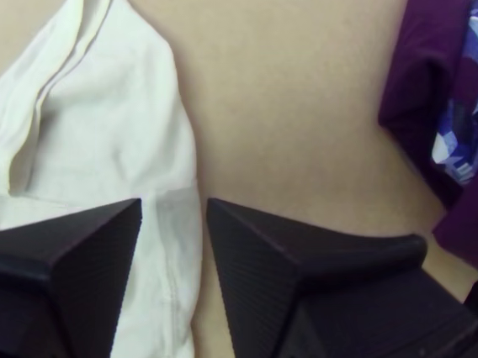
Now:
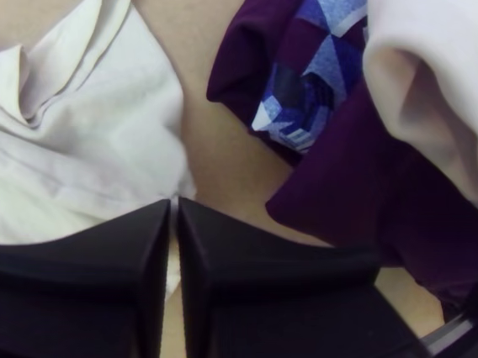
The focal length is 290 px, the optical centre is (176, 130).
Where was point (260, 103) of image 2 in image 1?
[437, 136]
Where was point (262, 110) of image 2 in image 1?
[441, 144]
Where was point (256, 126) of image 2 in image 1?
[437, 159]
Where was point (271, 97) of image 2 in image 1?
[450, 132]
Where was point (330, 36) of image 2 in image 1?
out of view
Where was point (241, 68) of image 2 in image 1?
[418, 98]
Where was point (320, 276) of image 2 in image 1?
on the gripper
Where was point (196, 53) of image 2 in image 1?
[358, 72]
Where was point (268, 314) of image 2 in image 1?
on the gripper
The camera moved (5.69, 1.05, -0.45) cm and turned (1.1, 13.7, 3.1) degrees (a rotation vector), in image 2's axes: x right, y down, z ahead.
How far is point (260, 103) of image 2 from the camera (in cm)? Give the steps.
In image 1: (437, 136)
Lens distortion: too large to triangulate
Estimated depth ≈ 11.7 cm
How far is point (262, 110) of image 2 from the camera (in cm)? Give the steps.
In image 1: (441, 144)
Lens distortion: too large to triangulate
Estimated depth ≈ 11.5 cm
